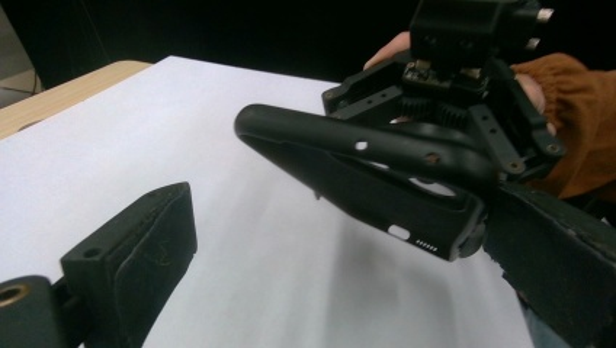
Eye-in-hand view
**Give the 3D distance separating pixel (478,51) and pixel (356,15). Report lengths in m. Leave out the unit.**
0.771

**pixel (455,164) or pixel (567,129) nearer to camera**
pixel (455,164)

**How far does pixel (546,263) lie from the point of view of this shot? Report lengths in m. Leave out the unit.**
0.067

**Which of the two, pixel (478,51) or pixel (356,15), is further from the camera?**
pixel (356,15)

